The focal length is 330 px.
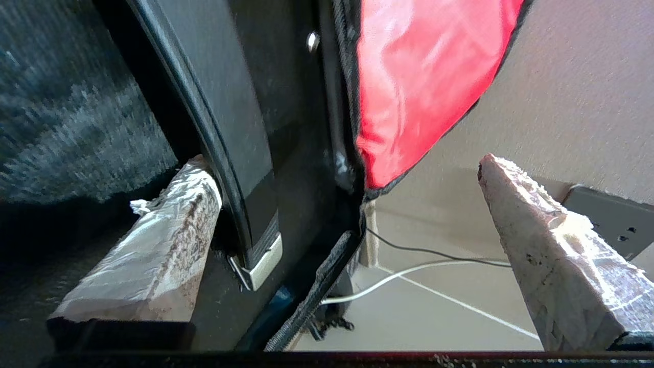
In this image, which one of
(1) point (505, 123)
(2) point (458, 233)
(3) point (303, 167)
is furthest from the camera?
(2) point (458, 233)

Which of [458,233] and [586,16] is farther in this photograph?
[458,233]

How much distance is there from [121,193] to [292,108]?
9.2 centimetres

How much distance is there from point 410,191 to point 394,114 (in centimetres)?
30.8

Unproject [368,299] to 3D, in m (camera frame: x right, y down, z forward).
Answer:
(0.092, 0.254, 0.742)

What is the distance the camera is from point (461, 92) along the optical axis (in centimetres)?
27.1

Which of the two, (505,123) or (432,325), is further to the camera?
(432,325)

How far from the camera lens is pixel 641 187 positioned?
1.082ft

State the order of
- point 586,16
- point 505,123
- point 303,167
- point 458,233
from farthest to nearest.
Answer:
1. point 458,233
2. point 505,123
3. point 586,16
4. point 303,167

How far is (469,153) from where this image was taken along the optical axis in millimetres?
418

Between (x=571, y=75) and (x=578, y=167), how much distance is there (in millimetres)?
111

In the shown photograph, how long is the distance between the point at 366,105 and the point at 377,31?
4.8 cm

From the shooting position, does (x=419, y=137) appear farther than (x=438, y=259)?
No

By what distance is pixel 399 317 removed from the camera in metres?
0.702

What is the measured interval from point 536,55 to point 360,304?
59.6cm

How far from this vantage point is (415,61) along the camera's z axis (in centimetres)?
23.0

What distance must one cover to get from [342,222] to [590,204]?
12.37 inches

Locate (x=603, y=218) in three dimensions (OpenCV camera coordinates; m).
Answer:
(0.319, 0.036, 0.374)

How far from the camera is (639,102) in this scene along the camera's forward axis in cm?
28.1

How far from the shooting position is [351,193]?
0.817 feet

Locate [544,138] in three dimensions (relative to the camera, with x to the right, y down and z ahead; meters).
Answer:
(0.234, -0.053, 0.349)

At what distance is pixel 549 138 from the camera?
347mm

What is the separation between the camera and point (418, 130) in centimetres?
26.5
